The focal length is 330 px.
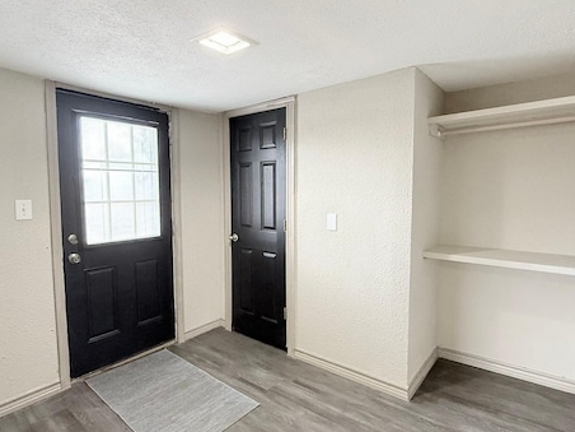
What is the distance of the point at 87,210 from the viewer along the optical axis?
103 inches

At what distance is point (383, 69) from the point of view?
2072mm

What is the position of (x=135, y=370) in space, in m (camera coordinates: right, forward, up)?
(-1.18, 2.75, -1.21)

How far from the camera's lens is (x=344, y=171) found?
242cm

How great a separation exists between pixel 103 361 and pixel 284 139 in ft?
7.45

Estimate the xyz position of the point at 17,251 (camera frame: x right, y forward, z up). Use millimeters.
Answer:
(-1728, 2297, -226)

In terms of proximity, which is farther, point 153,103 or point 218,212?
point 218,212

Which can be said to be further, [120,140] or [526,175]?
[120,140]

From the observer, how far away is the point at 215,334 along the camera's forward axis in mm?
3372

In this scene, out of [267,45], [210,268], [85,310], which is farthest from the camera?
[210,268]

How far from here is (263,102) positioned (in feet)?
9.54

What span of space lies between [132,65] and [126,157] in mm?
934

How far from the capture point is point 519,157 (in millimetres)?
2274

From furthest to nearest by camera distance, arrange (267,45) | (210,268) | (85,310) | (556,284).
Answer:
(210,268) → (85,310) → (556,284) → (267,45)

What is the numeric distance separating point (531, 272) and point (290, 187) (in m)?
1.92

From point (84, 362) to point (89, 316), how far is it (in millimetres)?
339

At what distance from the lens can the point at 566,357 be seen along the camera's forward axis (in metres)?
2.18

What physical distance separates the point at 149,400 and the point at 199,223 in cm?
153

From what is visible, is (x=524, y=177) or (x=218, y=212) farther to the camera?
(x=218, y=212)

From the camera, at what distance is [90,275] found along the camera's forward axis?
266 cm

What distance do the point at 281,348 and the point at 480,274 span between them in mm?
1783

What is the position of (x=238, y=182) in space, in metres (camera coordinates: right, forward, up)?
(-0.46, 3.27, 0.32)

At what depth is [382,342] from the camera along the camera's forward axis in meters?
2.30
